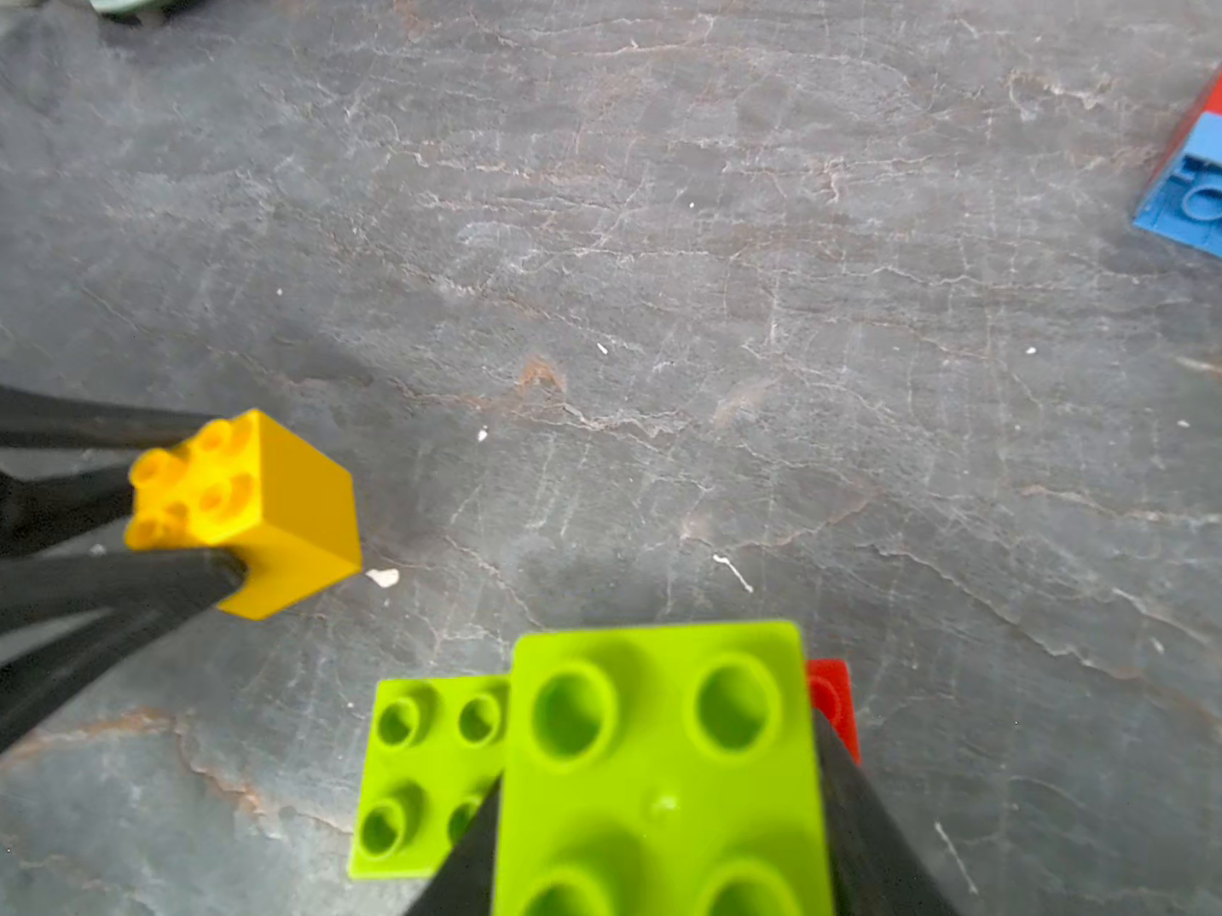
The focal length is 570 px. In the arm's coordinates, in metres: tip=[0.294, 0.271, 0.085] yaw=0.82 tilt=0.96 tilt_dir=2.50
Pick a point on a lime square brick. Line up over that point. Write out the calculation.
Lime square brick: pixel (663, 817)
Spot straight below the gripper: (681, 738)
Offset right in the picture ≈ 0.003 m
Offset up in the picture ≈ -0.007 m
Picture right, in the arm's axes = (cos(yaw), sin(yaw)) = (cos(0.82), sin(0.82)) = (0.682, 0.731)
Picture up, in the arm's axes = (-sin(yaw), cos(yaw)) = (-0.731, 0.682)
Move = offset right × picture right + offset up × picture up = 0.003 × (0.682, 0.731) + (-0.007) × (-0.731, 0.682) = (0.007, -0.003) m
Target = tip + move = (0.294, 0.271) + (0.007, -0.003) = (0.301, 0.268) m
Length of the move = √(0.007² + (-0.003)²) = 0.008 m
Lined up already (within 0.02 m)? 0.008 < 0.02, so yes
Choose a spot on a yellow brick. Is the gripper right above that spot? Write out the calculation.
Yellow brick: pixel (242, 490)
Spot straight below the gripper: (681, 738)
Offset right in the picture ≈ -0.106 m
Offset up in the picture ≈ 0.048 m
Picture right, in the arm's axes = (cos(yaw), sin(yaw)) = (cos(0.82), sin(0.82)) = (0.682, 0.731)
Picture up, in the arm's axes = (-sin(yaw), cos(yaw)) = (-0.731, 0.682)
Move = offset right × picture right + offset up × picture up = -0.106 × (0.682, 0.731) + 0.048 × (-0.731, 0.682) = (-0.107, -0.045) m
Target = tip + move = (0.294, 0.271) + (-0.107, -0.045) = (0.187, 0.226) m
Length of the move = √((-0.107)² + (-0.045)²) = 0.116 m
Lined up (within 0.02 m)? 0.116 ≥ 0.02, so no
